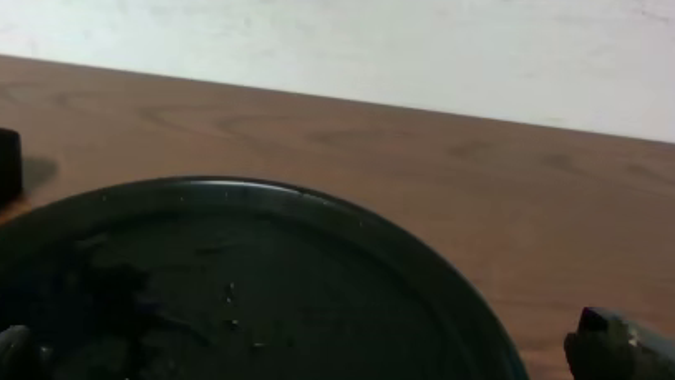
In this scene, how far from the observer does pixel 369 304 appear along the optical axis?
33.7 centimetres

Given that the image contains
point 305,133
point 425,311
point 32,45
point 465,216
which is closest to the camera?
point 425,311

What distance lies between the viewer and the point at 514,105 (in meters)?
0.586

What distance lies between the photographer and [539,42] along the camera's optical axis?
21.60 inches

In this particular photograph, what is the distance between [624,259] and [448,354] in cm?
17.5

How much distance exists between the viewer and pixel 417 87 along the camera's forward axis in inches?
23.52

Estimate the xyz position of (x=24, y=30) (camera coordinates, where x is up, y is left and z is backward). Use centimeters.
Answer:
(20.8, 40.9, -65.9)

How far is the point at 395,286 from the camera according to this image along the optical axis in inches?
13.83

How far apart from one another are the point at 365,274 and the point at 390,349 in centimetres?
6.1

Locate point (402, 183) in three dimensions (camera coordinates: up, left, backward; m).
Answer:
(0.006, -0.055, -0.470)

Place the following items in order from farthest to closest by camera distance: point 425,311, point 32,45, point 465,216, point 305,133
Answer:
point 32,45
point 305,133
point 465,216
point 425,311

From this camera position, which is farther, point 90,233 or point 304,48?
point 304,48

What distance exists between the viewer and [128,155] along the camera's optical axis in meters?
0.481

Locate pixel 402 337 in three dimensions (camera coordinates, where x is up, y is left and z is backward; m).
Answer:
(-0.085, -0.036, -0.317)

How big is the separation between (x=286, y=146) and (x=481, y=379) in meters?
0.290

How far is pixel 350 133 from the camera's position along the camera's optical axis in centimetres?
54.5

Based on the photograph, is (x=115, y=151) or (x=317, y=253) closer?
(x=317, y=253)

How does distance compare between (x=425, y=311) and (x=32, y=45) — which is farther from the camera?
(x=32, y=45)

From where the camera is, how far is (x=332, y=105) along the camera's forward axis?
60.3 centimetres

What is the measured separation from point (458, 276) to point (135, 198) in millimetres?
237

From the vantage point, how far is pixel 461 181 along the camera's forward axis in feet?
1.570

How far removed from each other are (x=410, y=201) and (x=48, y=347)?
28.1 centimetres

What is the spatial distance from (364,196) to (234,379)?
203mm
